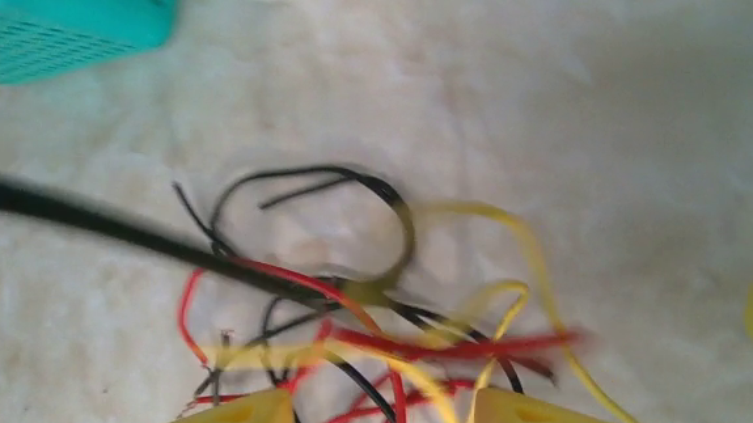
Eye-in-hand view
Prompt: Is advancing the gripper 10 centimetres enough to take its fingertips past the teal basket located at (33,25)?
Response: no

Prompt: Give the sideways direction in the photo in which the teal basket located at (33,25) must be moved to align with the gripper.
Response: right

